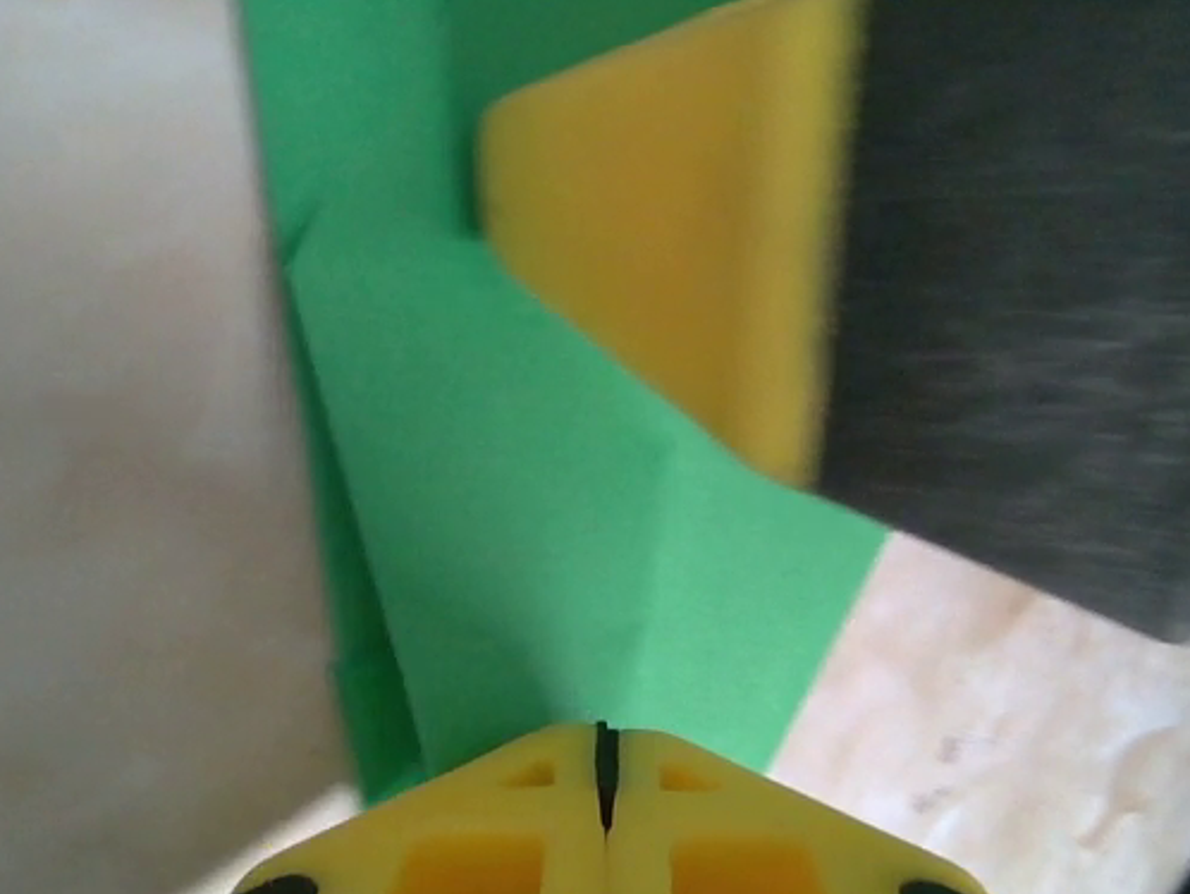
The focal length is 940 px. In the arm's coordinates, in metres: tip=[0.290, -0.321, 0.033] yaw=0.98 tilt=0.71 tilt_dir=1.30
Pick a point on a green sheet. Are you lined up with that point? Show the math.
Green sheet: pixel (550, 553)
Spot straight below the gripper: (512, 707)
Offset right in the picture ≈ 0.005 m
Offset up in the picture ≈ 0.017 m
Picture right, in the arm's axes = (cos(yaw), sin(yaw)) = (cos(0.98), sin(0.98)) = (0.557, 0.830)
Picture up, in the arm's axes = (-sin(yaw), cos(yaw)) = (-0.830, 0.557)
Move = offset right * picture right + offset up * picture up = 0.005 * (0.557, 0.830) + 0.017 * (-0.830, 0.557) = (-0.011, 0.014) m
Goal = tip + move = (0.290, -0.321) + (-0.011, 0.014) = (0.279, -0.307) m
Length of the move = sqrt((-0.011)^2 + 0.014^2) = 0.018 m
Lined up (within 0.02 m)? 0.018 < 0.02, so yes
